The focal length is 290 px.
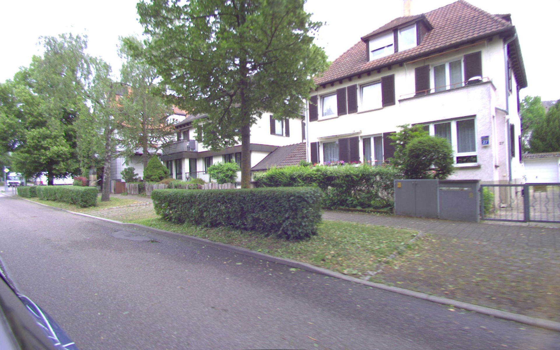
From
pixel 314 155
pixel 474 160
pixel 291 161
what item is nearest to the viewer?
pixel 474 160

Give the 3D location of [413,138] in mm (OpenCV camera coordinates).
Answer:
(4602, -1146, 9706)

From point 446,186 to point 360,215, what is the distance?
2.64m

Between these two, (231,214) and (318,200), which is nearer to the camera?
(318,200)

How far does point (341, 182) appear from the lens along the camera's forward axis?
1060cm

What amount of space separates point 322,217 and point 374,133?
10.5 metres

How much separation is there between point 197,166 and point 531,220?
91.1 feet

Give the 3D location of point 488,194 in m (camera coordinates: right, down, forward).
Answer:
(6.29, 0.57, 8.59)

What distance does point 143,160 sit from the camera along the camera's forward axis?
26444 mm

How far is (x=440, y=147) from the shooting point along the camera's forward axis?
8.48m

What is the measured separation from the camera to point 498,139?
1157cm

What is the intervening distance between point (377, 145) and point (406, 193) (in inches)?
279

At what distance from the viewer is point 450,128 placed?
39.7ft

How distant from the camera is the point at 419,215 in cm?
873

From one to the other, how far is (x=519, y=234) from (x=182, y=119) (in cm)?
3520

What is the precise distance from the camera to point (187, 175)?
25.8m

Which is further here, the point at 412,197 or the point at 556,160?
the point at 556,160

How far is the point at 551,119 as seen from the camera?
28653mm

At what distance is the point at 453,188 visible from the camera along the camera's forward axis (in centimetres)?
813

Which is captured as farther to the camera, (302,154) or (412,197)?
(302,154)

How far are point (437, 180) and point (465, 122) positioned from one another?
3.53 metres

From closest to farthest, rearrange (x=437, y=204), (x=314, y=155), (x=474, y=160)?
(x=437, y=204) → (x=474, y=160) → (x=314, y=155)

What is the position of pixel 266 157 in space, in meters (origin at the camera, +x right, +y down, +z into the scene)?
(-0.74, -1.25, 22.64)
